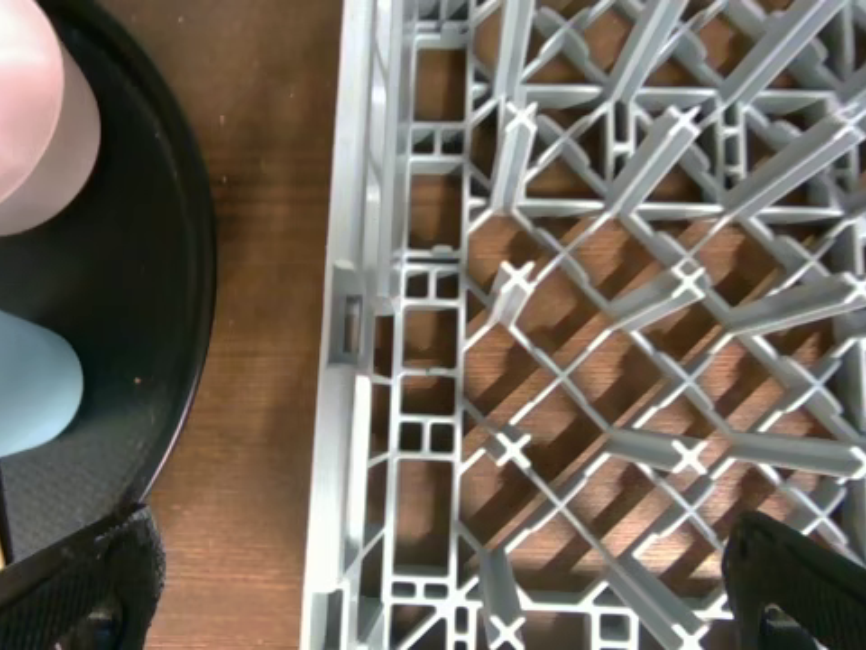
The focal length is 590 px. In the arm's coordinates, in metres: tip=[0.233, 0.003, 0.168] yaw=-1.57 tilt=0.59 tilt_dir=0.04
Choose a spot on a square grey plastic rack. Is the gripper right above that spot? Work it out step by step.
Square grey plastic rack: pixel (670, 291)
Spot straight below the gripper: (446, 464)
Error right in the image ≈ 0.072 m
Error up in the image ≈ 0.060 m
Image right, in the arm's axes = (cos(yaw), sin(yaw)) = (cos(-1.57), sin(-1.57)) = (0.001, -1.000)
Image up, in the arm's axes = (-sin(yaw), cos(yaw)) = (1.000, 0.001)
Move = error right × image right + error up × image up = 0.072 × (0.001, -1.000) + 0.060 × (1.000, 0.001) = (0.060, -0.072) m
Goal = tip + move = (0.233, 0.003) + (0.060, -0.072) = (0.293, -0.069) m
Length of the move = √(0.060² + (-0.072)²) = 0.094 m
Lined up (within 0.02 m)? 0.094 ≥ 0.02, so no
